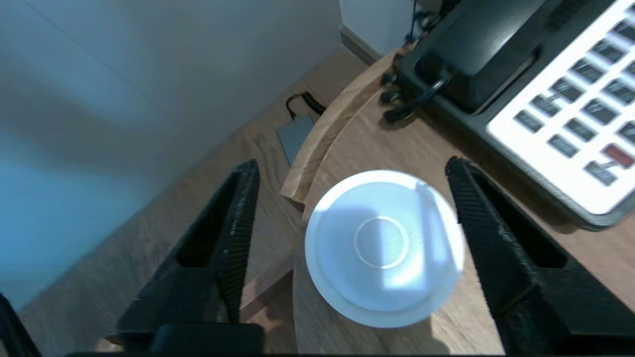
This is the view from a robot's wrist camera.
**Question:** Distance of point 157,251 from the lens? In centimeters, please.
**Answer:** The depth is 87.8 cm.

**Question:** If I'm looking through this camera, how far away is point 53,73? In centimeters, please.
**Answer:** Looks like 52.5 cm.

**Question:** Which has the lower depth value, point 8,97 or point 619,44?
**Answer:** Point 619,44.

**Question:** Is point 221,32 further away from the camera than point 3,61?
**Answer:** yes

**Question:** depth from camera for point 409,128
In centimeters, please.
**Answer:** Its depth is about 21.9 cm.

